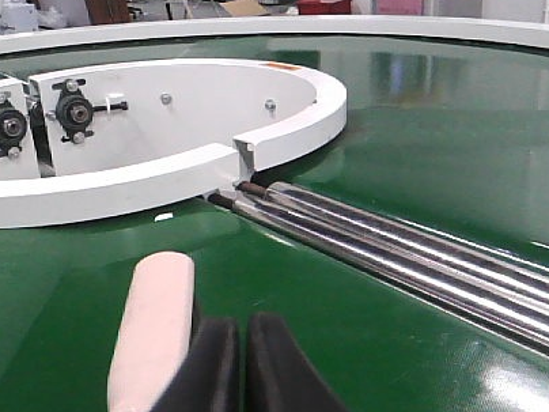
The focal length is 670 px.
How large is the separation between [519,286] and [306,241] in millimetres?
168

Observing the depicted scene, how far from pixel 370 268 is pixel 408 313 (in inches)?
2.61

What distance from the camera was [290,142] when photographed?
71.4cm

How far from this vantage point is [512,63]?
115.4cm

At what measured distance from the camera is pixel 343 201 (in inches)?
25.47

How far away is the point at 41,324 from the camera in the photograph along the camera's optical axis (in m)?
0.458

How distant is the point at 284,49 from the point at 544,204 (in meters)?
0.910

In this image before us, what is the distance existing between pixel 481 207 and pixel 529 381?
252mm

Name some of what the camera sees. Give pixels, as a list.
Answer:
- red bin [322, 4]

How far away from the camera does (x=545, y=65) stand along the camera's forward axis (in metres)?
1.117

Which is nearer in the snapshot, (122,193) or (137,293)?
(137,293)

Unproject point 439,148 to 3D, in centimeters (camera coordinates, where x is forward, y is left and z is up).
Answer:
(76.8, -18.5, 6.4)

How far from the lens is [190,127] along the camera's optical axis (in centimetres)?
112.8

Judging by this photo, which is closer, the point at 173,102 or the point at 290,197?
the point at 290,197

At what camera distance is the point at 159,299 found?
0.372 metres

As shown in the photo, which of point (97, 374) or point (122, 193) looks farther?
point (122, 193)

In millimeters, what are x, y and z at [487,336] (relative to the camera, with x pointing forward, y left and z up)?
(426, -131, -80)

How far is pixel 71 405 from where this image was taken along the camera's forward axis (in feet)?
1.245
